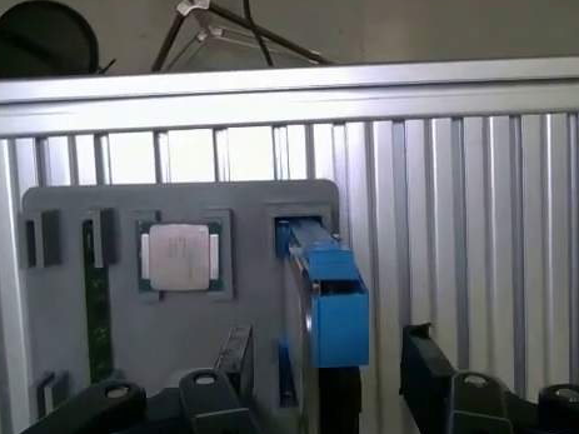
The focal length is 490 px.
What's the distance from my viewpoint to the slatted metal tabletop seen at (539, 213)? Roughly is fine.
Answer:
34 cm.
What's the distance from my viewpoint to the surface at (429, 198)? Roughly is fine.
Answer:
33 cm.
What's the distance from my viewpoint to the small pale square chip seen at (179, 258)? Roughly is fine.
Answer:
31 cm.
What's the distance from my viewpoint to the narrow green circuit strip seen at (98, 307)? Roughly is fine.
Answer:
31 cm.
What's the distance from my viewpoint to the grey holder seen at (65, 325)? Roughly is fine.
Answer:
33 cm.
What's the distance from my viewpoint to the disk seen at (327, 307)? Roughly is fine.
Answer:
17 cm.
